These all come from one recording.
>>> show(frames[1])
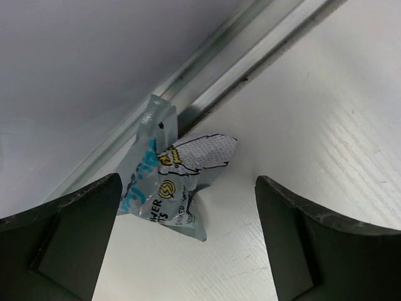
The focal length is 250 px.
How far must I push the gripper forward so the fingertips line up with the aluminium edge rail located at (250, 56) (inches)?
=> 2.2 inches
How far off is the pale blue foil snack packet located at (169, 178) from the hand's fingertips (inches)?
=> 0.4 inches
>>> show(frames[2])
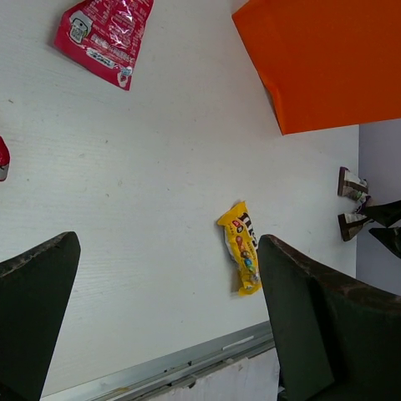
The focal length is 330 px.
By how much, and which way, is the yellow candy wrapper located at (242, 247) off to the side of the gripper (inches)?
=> 3.6 inches right
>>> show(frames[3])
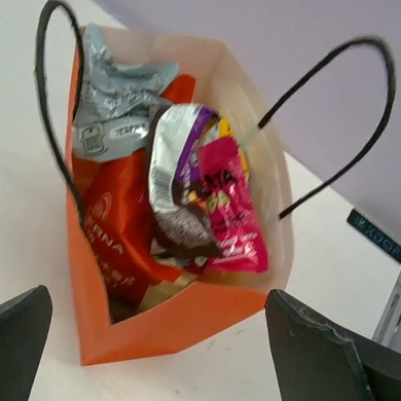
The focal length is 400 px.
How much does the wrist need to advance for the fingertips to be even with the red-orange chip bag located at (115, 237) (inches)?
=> 4.2 inches
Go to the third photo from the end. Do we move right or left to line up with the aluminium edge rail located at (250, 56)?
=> right
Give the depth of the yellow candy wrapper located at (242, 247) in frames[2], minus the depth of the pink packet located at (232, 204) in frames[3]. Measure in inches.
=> 6.7 inches
